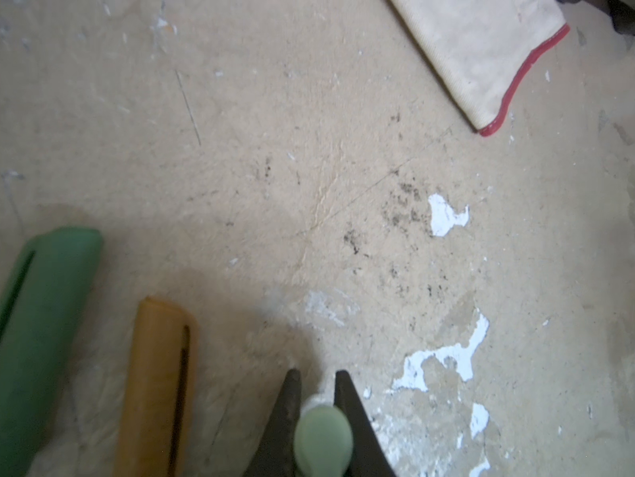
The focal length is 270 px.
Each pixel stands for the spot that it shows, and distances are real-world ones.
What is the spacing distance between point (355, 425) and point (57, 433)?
0.079 meters

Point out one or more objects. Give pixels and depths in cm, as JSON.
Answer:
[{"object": "pale green cap", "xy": [322, 441], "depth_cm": 5.7}, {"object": "dark green cap", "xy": [27, 351], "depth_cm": 6.3}]

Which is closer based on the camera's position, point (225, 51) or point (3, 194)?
point (3, 194)

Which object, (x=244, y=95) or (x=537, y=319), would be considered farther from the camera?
(x=537, y=319)

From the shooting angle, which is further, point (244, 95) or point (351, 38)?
point (351, 38)

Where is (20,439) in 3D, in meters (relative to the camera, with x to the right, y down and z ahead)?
(-0.069, 0.044, 0.062)

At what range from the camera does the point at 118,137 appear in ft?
0.275

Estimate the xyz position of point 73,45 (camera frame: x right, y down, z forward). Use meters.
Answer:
(-0.076, -0.056, 0.082)

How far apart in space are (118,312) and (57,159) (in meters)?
0.045

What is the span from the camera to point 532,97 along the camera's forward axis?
0.190 m

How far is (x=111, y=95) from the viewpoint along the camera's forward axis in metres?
0.084

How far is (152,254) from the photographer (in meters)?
0.084

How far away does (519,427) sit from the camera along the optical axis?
0.485 ft

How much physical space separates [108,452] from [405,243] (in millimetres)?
126

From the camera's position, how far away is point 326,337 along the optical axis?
105 mm

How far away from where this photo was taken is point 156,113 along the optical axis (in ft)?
0.292

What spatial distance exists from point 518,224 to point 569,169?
0.277ft

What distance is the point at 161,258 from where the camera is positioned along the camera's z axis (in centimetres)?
8.5
